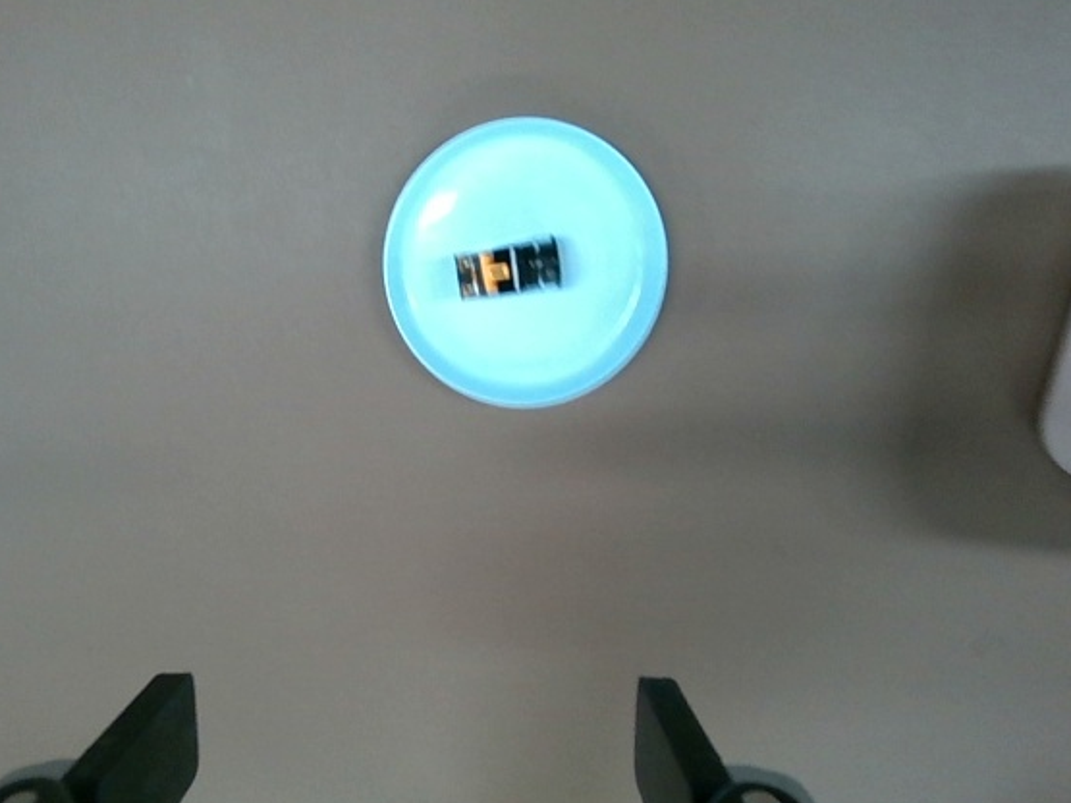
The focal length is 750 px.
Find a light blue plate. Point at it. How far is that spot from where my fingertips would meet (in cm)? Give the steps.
Where the fingertips would meet: pixel (416, 717), depth ~ 16.4 cm
Light blue plate: pixel (516, 180), depth ~ 48.7 cm
Forward = object depth - fingertip depth = 48.7 - 16.4 = 32.3 cm
Right of the fingertips ~ 4.5 cm
Down from the fingertips ~ -22.8 cm
Straight-line distance = sqrt(forward**2 + right**2 + down**2) = sqrt(32.3**2 + 4.5**2 + (-22.8)**2) = 39.8 cm
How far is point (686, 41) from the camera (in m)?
0.465
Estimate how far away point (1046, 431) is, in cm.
50.0
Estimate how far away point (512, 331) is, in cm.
51.5
